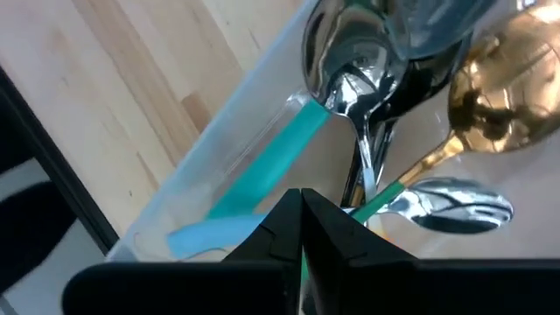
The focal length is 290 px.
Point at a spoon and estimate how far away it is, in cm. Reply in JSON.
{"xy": [504, 95], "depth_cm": 9.4}
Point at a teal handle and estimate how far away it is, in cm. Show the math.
Location: (259, 178)
Edges: (258, 157), (281, 178)
Size in the image = sqrt((281 - 258)**2 + (178 - 157)**2) = 31 px
True size ~ 1.5 cm
Distance = focal length * true size / size in the image = 290 * 1.5 / 31 = 14.0 cm
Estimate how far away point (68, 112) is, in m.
0.188
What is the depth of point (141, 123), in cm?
18.2
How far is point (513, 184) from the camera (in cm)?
15.6
